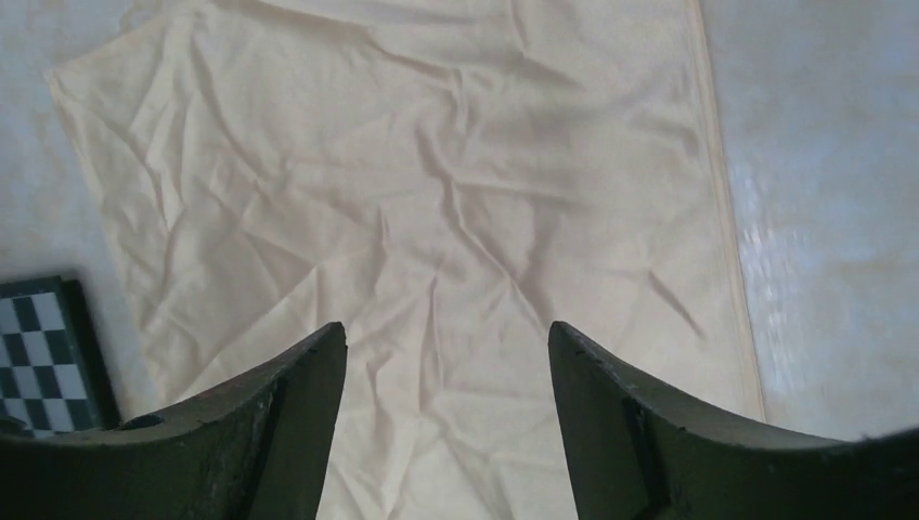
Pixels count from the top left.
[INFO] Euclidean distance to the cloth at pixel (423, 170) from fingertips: 0.171 m
